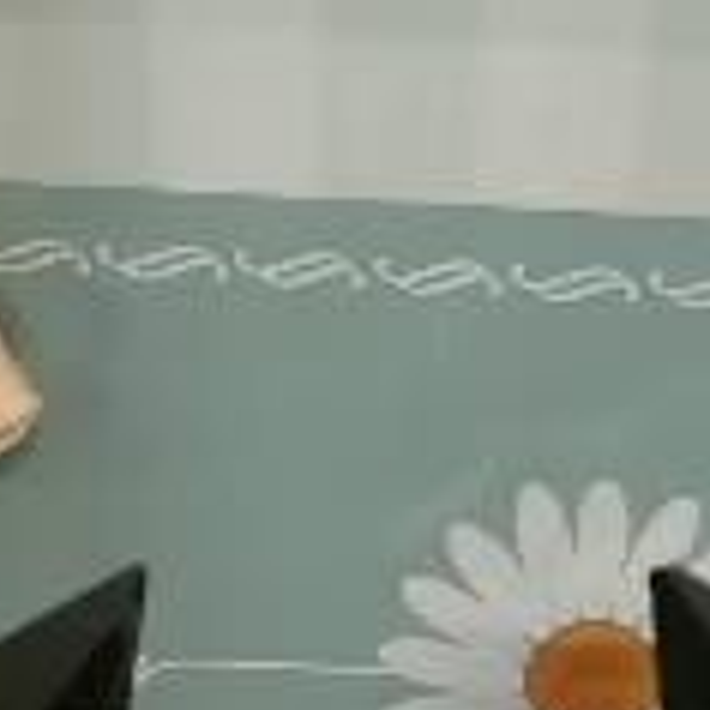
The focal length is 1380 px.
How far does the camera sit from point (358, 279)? Approximately 35.9 centimetres.
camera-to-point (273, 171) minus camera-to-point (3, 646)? Approximately 18.7 centimetres.
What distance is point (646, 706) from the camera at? Approximately 39.4 centimetres.
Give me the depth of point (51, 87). Approximately 34.5 centimetres.
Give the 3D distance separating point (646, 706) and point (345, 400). Approximately 12.6 centimetres.
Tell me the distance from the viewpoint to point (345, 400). Approximately 36.9 centimetres.
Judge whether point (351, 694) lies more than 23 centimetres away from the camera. Yes.
